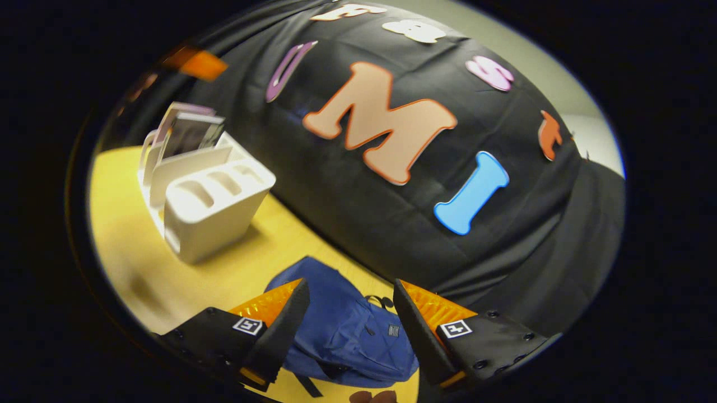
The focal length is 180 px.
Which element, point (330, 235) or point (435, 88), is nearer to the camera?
point (435, 88)

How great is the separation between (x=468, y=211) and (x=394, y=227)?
242mm

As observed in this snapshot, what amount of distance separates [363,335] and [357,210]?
0.385m

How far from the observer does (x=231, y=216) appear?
0.853 ft

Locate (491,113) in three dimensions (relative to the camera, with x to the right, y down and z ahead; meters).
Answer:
(0.427, -0.339, 0.379)

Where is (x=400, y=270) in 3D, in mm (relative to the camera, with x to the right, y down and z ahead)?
(147, 255, 586)

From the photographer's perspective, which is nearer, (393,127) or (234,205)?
(234,205)

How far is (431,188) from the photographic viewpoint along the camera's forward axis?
471 mm

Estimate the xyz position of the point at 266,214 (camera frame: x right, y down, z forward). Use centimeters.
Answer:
(-30.0, 2.8, 53.1)

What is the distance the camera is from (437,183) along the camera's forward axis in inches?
18.30

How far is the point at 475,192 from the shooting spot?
45.7cm

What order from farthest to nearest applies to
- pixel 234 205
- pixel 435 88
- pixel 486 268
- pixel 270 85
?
pixel 486 268 > pixel 270 85 > pixel 435 88 > pixel 234 205

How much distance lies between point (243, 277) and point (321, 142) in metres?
0.433

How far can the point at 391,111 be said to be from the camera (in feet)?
1.352

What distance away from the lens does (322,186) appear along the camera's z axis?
52.5cm

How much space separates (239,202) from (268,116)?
0.425 m

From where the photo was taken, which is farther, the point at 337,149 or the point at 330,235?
the point at 330,235

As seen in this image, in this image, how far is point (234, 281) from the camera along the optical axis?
0.255 m

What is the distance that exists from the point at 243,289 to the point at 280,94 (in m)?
0.630

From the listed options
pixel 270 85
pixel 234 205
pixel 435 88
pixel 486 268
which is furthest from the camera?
pixel 486 268

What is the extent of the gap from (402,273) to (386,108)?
0.607 m

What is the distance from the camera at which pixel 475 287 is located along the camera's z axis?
54.3 centimetres

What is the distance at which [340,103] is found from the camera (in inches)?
16.13
